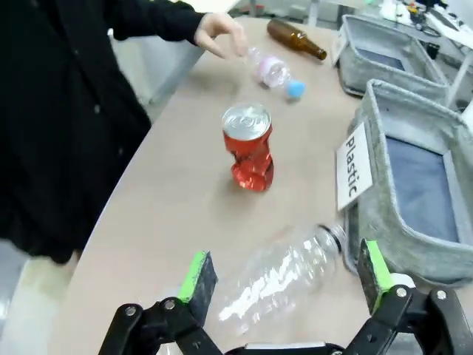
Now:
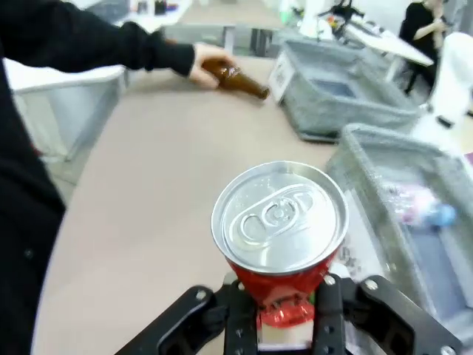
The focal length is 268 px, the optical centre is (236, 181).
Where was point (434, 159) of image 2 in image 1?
[455, 127]
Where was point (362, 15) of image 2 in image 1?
[445, 6]
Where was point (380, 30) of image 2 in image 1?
[460, 23]
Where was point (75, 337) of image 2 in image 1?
[144, 192]
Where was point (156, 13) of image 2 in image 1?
out of view
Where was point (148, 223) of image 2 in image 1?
[215, 129]
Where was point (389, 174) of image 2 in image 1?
[411, 129]
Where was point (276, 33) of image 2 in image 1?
[358, 11]
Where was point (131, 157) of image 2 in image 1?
[211, 87]
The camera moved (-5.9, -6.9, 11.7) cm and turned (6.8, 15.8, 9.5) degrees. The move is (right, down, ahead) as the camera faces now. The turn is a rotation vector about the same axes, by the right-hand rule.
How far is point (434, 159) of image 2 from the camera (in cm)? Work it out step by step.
Same point in image 1: (455, 127)
Lens distortion: too large to triangulate
Depth ≈ 35.3 cm
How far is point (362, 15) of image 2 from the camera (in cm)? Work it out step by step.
Same point in image 1: (445, 6)
Lens distortion: too large to triangulate
Depth ≈ 198.6 cm
